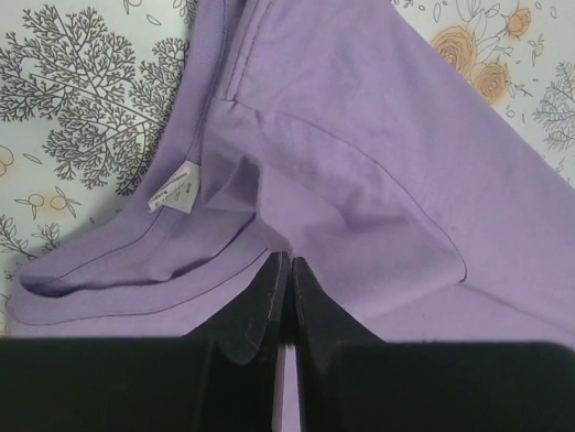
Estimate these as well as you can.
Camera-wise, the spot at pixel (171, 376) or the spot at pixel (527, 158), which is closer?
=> the spot at pixel (171, 376)
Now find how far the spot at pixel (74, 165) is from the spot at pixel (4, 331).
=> 93 millimetres
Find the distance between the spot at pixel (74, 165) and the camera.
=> 196 millimetres
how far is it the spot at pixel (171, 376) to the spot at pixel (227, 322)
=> 55 millimetres
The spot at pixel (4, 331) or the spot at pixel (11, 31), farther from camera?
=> the spot at pixel (4, 331)
